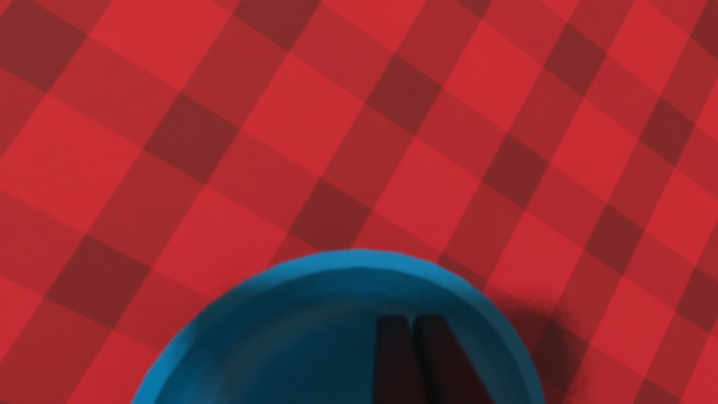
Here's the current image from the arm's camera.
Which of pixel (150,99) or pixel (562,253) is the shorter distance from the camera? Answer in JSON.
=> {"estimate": "pixel (150,99)"}
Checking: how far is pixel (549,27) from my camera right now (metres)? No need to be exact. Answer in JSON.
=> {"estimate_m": 0.10}
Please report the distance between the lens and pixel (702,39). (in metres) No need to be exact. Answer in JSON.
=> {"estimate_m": 0.11}
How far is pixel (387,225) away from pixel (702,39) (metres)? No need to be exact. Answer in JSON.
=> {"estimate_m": 0.10}
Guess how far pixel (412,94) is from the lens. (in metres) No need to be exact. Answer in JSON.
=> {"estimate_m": 0.09}
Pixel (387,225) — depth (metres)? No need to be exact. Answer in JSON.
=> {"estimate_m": 0.09}
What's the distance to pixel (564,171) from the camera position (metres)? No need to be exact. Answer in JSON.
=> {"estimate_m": 0.10}
